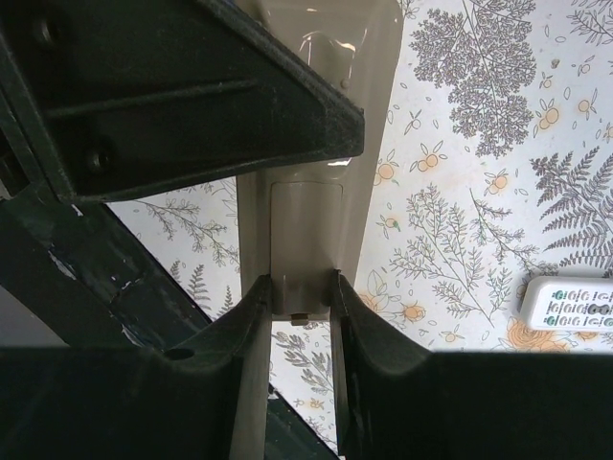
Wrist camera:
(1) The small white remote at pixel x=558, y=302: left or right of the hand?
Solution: right
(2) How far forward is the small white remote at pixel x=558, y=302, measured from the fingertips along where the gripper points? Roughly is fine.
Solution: 8cm
